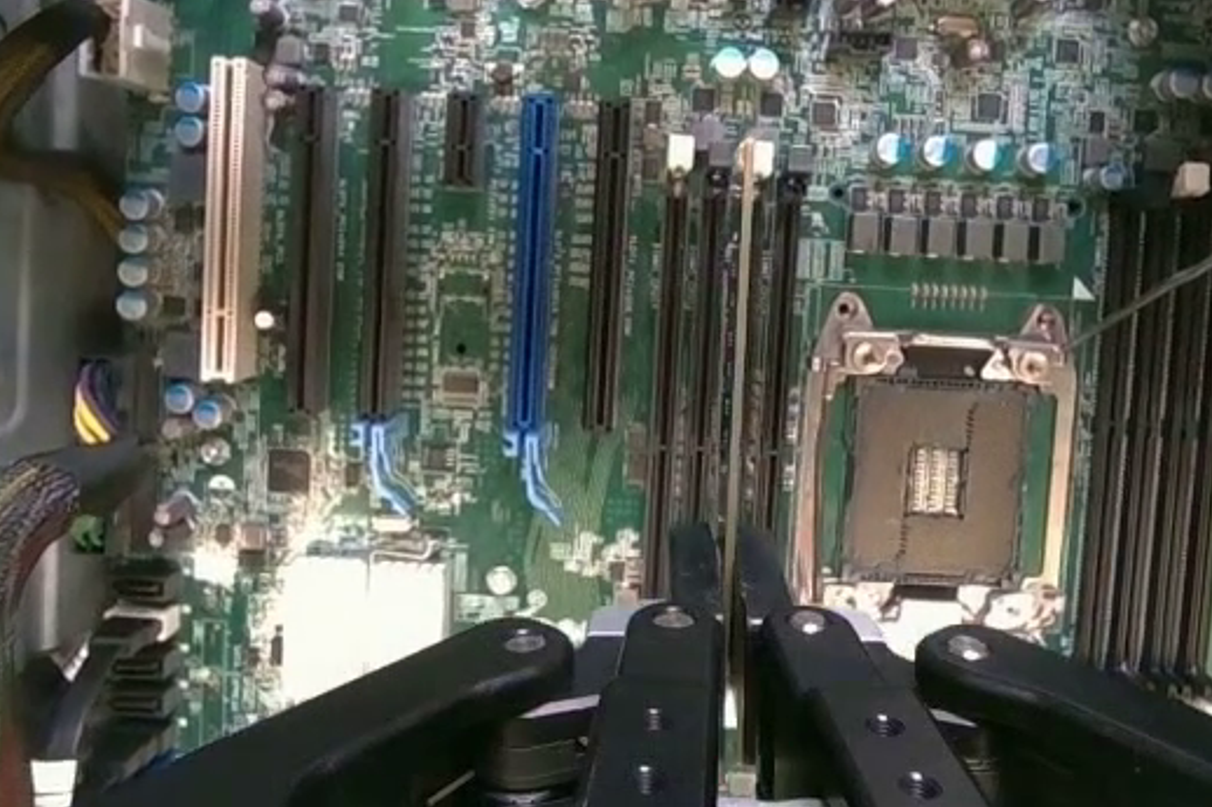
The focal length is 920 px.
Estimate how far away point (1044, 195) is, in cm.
25.5
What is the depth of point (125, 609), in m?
0.252
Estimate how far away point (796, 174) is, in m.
0.236
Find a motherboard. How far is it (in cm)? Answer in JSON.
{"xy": [459, 335], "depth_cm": 25.6}
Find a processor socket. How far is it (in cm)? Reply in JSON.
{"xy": [937, 464], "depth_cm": 25.8}
